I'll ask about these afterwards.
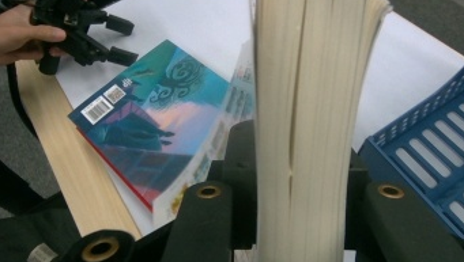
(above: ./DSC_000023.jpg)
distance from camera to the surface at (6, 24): 393 millimeters
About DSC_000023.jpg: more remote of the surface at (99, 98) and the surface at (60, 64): The surface at (60, 64)
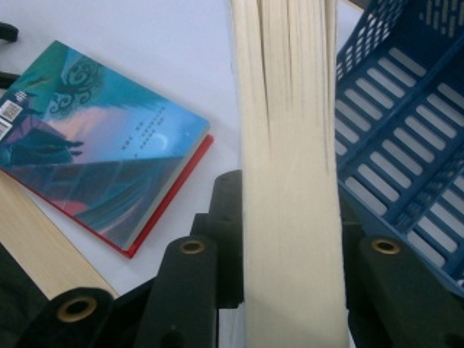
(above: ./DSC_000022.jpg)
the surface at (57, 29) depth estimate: 478 millimeters
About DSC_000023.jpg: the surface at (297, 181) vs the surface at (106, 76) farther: The surface at (106, 76)
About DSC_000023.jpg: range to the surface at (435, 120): 366 millimeters
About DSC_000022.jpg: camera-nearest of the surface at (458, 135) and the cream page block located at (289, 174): The cream page block located at (289, 174)
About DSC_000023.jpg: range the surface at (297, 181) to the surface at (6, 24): 467 millimeters
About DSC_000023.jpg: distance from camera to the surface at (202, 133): 351 millimeters
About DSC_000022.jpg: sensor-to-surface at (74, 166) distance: 357 millimeters
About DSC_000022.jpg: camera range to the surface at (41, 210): 407 millimeters
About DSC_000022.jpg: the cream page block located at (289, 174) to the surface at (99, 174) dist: 320 millimeters
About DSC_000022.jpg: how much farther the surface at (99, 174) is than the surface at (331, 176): 277 millimeters
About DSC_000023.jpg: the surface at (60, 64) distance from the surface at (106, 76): 88 millimeters
